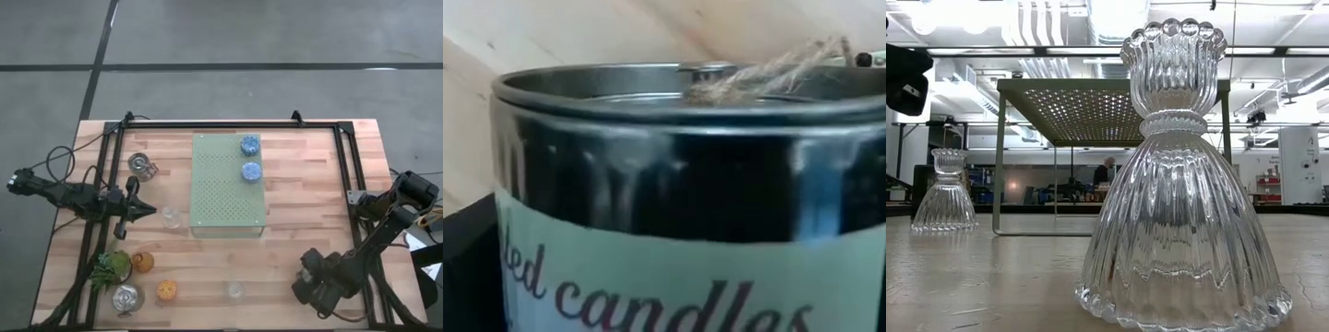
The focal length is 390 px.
Determine how far the end effector tips are from the shiny silver candle tin at x=718, y=199. Tell me briefly.
Answer:
6.1 cm in a straight line.
